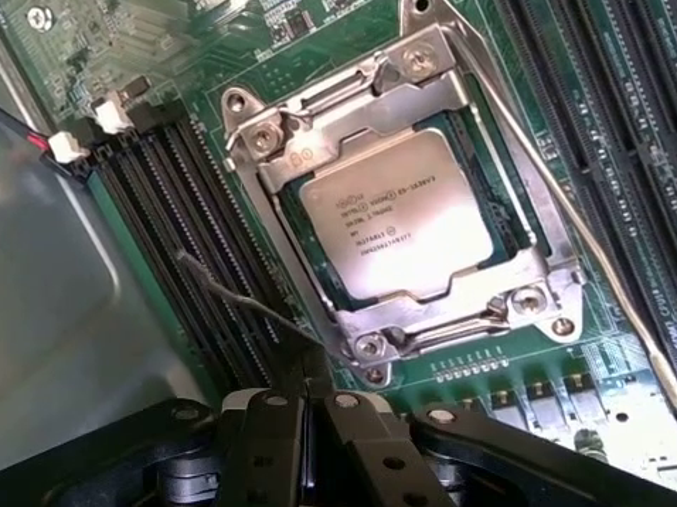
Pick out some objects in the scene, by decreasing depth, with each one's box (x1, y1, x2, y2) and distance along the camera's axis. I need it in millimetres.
black memory slot: [99, 159, 242, 392]; 185 mm
black cable: [176, 251, 326, 350]; 184 mm
black memory slot: [164, 126, 278, 364]; 180 mm
black memory slot: [139, 136, 271, 382]; 179 mm
black memory slot: [122, 143, 262, 388]; 179 mm
black memory slot: [126, 136, 266, 384]; 178 mm
black memory slot: [169, 120, 290, 316]; 176 mm
silver computer processor: [300, 129, 493, 300]; 150 mm

